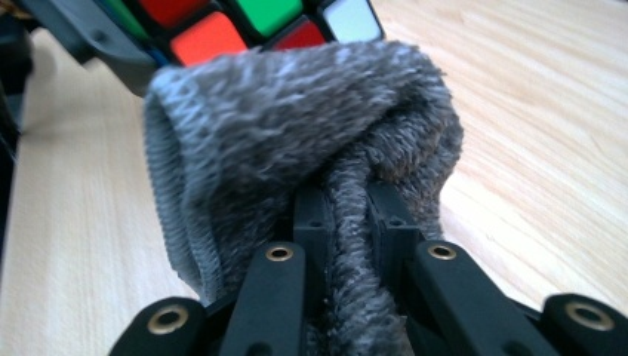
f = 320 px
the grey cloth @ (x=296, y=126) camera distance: 8.1cm.
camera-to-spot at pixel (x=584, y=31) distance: 31.9cm.
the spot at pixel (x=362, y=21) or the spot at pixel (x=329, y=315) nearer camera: The spot at pixel (x=329, y=315).
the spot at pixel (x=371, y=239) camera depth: 8.4cm.
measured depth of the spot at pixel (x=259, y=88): 7.5cm.
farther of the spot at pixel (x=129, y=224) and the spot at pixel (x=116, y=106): The spot at pixel (x=116, y=106).
